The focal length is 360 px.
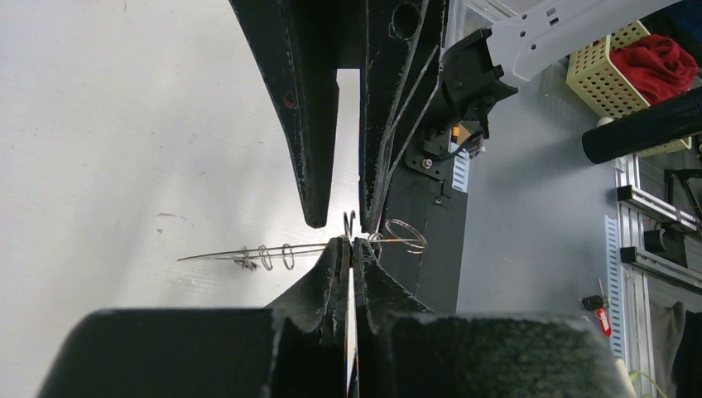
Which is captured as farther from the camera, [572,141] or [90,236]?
[572,141]

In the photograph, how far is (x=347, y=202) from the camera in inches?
17.36

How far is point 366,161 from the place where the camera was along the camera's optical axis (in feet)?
0.415

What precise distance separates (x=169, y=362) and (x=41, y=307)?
0.365 m

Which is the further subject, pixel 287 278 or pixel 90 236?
pixel 287 278

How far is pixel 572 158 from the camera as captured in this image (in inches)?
26.40

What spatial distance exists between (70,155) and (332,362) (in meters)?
0.382

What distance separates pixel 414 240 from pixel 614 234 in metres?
0.465

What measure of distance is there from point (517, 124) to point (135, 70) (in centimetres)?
57.1

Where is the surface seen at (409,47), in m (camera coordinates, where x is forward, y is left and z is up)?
(0.107, -0.016, 0.046)

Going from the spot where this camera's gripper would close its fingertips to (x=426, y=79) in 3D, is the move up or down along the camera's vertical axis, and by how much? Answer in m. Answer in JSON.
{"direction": "up", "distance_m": 0.070}

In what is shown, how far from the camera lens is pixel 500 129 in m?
0.601

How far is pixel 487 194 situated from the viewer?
0.550m

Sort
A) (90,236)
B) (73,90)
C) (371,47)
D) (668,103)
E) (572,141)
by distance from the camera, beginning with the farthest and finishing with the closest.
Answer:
(572,141)
(668,103)
(73,90)
(90,236)
(371,47)

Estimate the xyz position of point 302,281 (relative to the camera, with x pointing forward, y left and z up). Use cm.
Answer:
(9.7, 1.4, -2.1)

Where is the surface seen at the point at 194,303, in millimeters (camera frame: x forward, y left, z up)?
(342, 155, -97)

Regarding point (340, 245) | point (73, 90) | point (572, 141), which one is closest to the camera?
point (340, 245)

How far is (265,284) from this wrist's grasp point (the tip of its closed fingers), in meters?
0.254

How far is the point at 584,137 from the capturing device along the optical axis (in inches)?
27.38

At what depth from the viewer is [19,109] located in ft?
1.045

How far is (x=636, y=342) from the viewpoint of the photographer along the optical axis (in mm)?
627

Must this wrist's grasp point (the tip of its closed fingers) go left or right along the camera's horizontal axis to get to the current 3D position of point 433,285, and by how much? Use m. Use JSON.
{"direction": "right", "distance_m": 0.102}

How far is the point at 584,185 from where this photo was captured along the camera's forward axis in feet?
2.190

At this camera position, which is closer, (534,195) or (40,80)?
(40,80)

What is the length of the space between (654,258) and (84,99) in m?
0.919

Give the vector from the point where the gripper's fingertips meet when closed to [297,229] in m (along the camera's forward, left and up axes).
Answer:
(0.255, 0.064, -0.012)

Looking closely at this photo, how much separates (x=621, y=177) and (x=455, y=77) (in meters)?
0.521
